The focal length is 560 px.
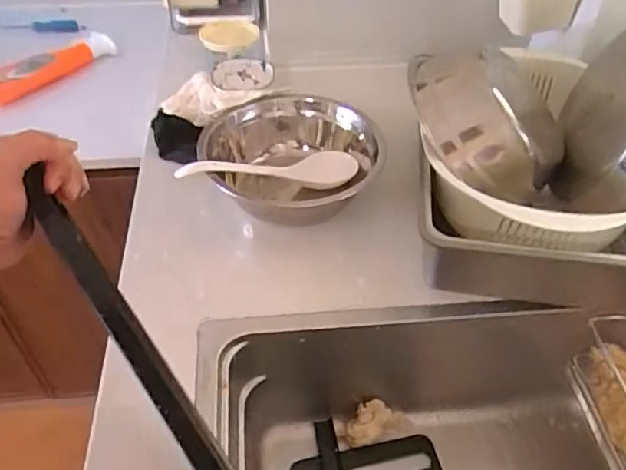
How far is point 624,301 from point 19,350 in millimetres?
1170

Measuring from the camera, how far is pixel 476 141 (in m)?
0.559

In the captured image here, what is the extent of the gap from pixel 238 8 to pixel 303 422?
0.651 meters

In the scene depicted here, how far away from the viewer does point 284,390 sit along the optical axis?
616 millimetres

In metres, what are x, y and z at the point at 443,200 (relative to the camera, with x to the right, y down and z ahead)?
(0.126, -0.034, 0.541)

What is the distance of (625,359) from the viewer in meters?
0.567

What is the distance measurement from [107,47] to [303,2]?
43.8cm

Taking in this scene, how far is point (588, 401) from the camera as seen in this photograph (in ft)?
1.888

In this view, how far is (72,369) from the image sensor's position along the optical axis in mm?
1270

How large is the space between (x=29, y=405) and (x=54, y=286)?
441 mm

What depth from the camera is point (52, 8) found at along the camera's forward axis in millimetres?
1145

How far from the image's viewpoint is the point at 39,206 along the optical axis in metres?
0.408

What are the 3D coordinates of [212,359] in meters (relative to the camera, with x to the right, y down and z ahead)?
(-0.095, 0.118, 0.528)

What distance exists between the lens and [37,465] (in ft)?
4.274

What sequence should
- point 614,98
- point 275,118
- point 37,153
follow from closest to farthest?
point 37,153 → point 614,98 → point 275,118

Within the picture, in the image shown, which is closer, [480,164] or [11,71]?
[480,164]

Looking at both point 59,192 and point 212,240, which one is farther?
point 212,240

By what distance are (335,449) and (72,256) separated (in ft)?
1.224

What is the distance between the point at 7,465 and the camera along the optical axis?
1287 mm

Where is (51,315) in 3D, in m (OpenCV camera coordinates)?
(-0.546, 0.167, 1.169)

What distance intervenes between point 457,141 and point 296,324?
0.807 feet

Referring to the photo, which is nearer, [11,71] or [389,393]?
[389,393]

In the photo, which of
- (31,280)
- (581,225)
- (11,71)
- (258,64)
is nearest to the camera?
(581,225)
